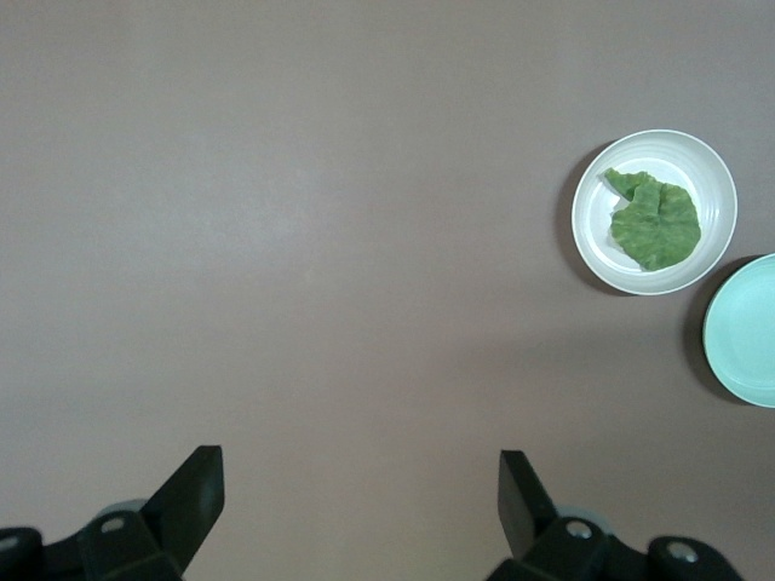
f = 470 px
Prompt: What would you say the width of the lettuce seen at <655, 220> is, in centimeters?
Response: About 10.1 cm.

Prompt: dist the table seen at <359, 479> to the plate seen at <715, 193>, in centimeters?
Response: About 57.9 cm.

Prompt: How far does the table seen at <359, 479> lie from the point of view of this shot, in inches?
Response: About 24.9 in.

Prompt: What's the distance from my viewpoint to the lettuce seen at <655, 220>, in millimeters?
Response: About 568 mm.

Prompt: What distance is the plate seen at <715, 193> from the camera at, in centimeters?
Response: About 56.4 cm.

